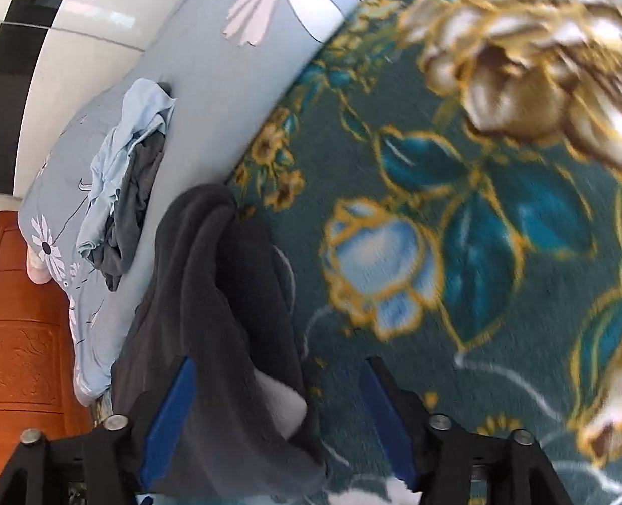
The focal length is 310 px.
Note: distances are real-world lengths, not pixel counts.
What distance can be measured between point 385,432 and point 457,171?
4.67 inches

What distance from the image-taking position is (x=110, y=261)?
0.36 metres

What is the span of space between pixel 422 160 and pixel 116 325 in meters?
0.51

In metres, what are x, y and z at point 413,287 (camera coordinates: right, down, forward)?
(0.050, 0.016, 0.144)

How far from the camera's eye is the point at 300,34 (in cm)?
20.3

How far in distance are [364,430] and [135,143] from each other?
409 mm

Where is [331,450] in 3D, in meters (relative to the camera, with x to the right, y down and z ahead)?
(0.015, 0.115, 0.155)

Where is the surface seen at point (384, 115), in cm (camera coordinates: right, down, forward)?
(4.6, -8.3, 17.2)

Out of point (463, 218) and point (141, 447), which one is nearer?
point (141, 447)

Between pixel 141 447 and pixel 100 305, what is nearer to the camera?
pixel 141 447

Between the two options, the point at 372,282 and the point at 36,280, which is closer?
the point at 372,282

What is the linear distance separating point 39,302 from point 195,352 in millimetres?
1357

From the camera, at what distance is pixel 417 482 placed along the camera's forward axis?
5.9 cm

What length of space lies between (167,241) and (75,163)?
2.908 feet

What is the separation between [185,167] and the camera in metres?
0.29

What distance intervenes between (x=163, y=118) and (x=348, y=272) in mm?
355

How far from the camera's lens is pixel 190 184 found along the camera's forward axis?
0.29m

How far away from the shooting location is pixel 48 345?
870 mm

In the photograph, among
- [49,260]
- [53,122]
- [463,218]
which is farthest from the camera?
[53,122]

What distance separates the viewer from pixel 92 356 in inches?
21.10

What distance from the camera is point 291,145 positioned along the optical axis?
0.23m

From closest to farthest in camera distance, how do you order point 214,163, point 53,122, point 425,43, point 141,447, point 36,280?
point 141,447
point 425,43
point 214,163
point 36,280
point 53,122

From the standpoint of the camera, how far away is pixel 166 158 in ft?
1.09
